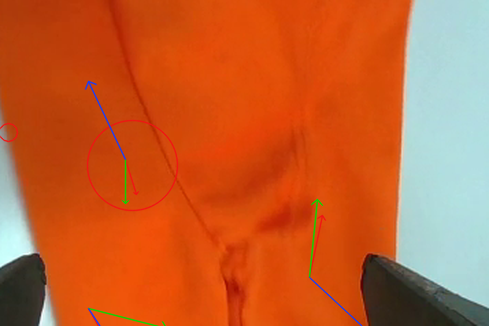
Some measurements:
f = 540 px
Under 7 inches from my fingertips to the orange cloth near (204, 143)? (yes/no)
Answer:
Yes
